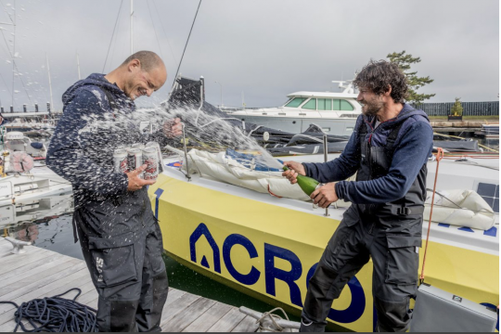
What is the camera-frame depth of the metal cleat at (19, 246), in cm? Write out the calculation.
Edge pixels: (4, 237), (31, 244)
Physical size across the line of sight ~ 34.6 cm
Size in the image = sqrt((31 - 4)**2 + (244 - 237)**2) = 28 px
Focal length ~ 320 px
Depth = focal length * physical size / size in the image = 320 * 34.6 / 28 = 395.4 cm
